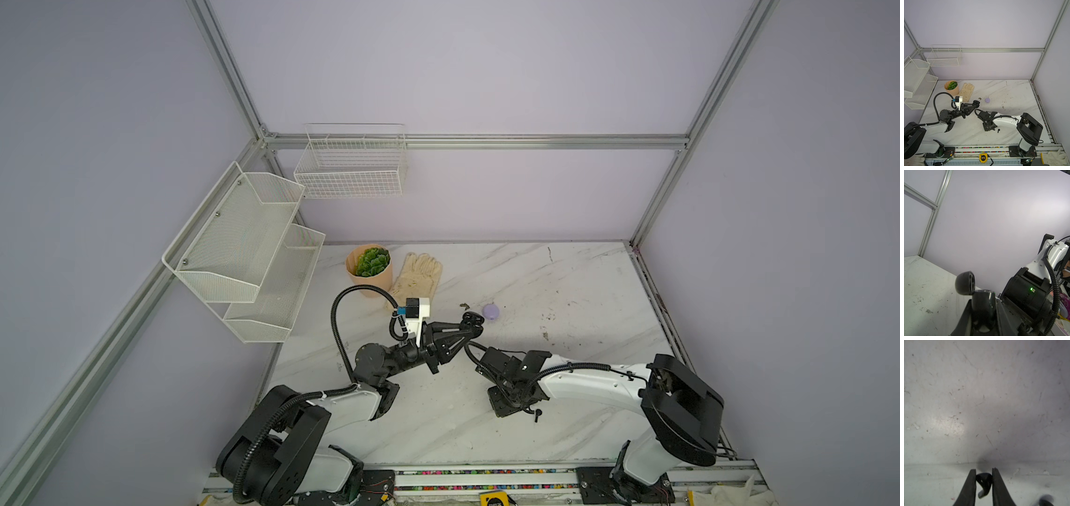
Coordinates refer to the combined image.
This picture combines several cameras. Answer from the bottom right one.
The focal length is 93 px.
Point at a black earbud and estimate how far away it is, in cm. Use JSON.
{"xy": [984, 482], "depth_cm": 9.2}
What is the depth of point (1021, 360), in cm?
7.5
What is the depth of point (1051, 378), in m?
0.078
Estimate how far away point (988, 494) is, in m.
0.115
